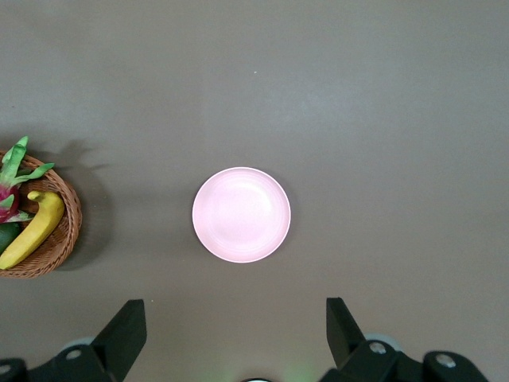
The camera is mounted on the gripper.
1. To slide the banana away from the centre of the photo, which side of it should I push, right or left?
right
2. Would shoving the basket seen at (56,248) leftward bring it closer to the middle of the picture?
no
